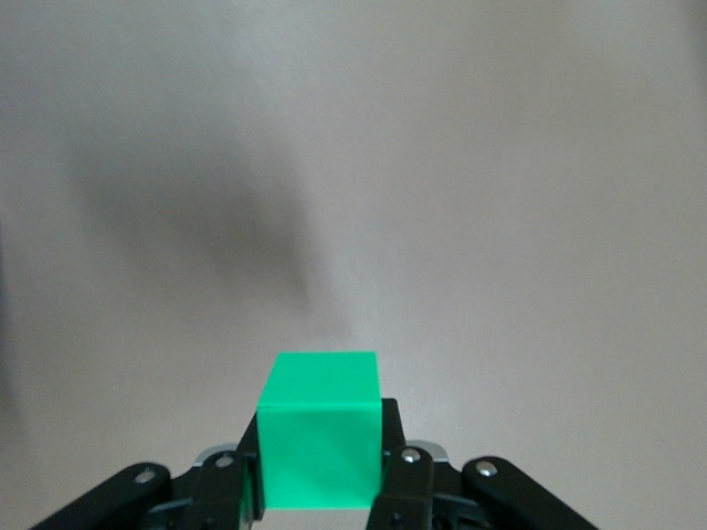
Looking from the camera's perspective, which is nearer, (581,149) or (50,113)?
(50,113)

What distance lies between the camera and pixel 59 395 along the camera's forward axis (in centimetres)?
26.2

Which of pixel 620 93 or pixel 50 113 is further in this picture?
pixel 620 93

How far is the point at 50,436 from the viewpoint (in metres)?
0.261

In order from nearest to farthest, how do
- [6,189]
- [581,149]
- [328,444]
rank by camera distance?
[328,444], [6,189], [581,149]

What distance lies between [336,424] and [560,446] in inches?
10.19

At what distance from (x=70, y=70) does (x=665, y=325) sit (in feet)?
1.461

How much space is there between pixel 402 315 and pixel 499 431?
110 millimetres

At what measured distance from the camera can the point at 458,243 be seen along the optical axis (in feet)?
0.972

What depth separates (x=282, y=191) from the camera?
279 millimetres

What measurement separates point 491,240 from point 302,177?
137mm

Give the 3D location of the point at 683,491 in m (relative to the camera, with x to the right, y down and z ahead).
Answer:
(0.248, 0.171, 0.322)

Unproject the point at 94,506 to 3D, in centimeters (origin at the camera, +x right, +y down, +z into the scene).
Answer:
(-6.0, 5.5, 9.7)

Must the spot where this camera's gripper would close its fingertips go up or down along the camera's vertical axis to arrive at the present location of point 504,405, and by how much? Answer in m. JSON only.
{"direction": "down", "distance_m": 0.039}

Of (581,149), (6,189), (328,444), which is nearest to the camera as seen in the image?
(328,444)

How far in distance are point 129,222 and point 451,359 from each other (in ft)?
0.752

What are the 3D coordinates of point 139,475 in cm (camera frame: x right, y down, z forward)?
(-5.5, 5.3, 10.7)

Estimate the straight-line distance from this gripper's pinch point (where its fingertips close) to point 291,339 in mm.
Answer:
122

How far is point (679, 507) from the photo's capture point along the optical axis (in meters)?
0.322

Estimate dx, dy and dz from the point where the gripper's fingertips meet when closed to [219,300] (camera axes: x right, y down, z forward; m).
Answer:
(-0.077, -0.038, 0.111)

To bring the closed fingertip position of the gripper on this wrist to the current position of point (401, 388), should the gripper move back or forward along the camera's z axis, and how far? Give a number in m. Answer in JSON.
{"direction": "forward", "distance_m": 0.127}

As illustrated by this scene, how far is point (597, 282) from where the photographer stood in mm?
311

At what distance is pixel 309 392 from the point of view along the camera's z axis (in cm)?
12.5

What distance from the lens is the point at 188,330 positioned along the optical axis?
27.2 cm

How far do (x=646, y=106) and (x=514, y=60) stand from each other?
109 mm

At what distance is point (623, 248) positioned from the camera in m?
0.314

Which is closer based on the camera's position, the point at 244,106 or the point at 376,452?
the point at 376,452
